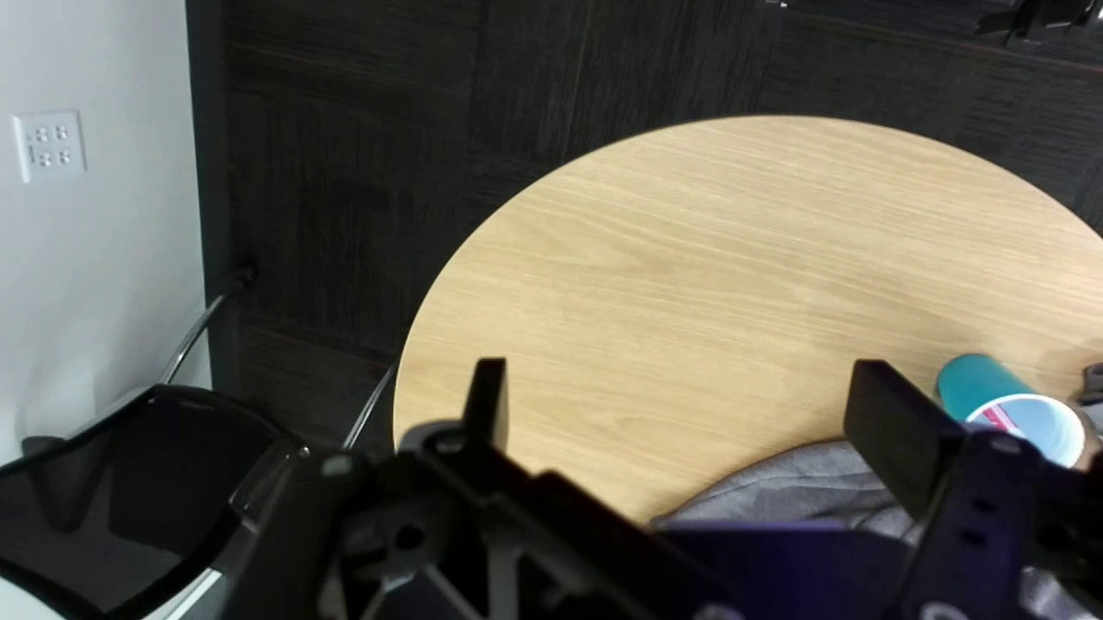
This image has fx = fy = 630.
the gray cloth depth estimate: 71.9 cm
